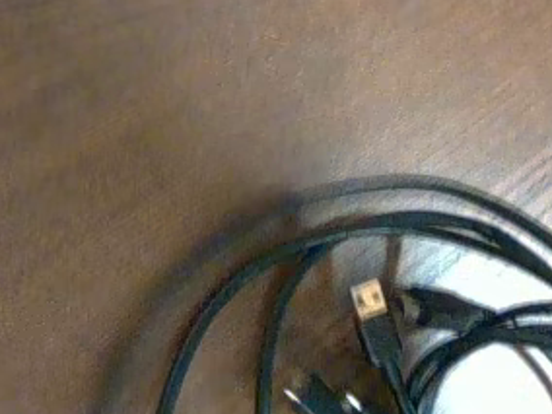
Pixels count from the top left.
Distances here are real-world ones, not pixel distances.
Compute the norm of the vector from the spot at [131, 331] to the spot at [393, 364]. Round it.

Estimated: 10 cm.

The spot at [453, 302] or the spot at [100, 201], which one's closer?

That's the spot at [100, 201].

the depth at the spot at [490, 399]? Round it.

Close to 28 cm.

